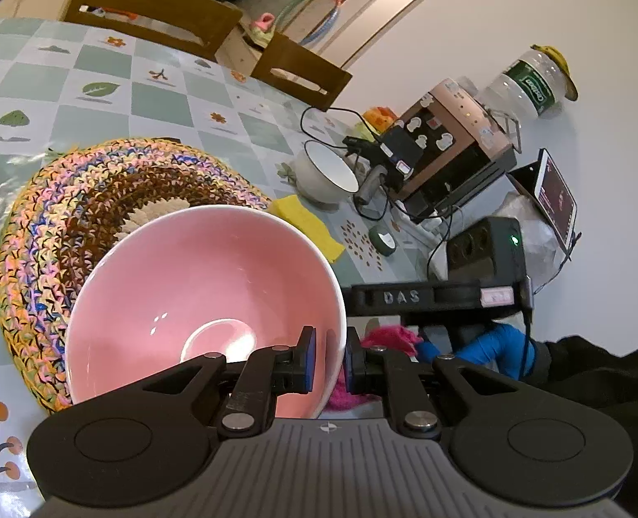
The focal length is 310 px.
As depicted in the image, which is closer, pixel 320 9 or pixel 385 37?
pixel 385 37

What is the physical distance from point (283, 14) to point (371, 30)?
1.30 m

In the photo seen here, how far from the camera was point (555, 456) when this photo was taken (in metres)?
0.04

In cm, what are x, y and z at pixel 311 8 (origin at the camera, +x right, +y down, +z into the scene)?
(-11.1, -249.3, 236.6)

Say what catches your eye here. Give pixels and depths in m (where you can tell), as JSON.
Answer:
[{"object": "water bottle", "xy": [525, 86]}, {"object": "cloth", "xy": [388, 338]}, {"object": "brown box", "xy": [446, 148], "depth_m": 0.654}, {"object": "crocheted mat", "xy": [53, 218]}, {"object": "pink bowl", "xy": [190, 293], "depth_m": 0.164}]

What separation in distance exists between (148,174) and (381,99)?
1035 millimetres

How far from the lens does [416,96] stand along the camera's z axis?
983 mm

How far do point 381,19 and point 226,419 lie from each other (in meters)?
2.72

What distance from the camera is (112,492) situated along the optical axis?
0.109ft

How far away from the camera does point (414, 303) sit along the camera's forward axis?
0.625ft

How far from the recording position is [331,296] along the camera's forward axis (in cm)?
14.4

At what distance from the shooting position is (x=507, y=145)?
63.3 cm

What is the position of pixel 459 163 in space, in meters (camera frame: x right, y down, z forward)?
(0.322, -0.223, 0.649)

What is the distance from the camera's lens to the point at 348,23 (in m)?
2.08

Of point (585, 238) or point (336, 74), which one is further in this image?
point (336, 74)

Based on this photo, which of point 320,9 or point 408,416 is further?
point 320,9

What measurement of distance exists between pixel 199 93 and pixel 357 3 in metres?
2.53

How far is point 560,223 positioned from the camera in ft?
1.68
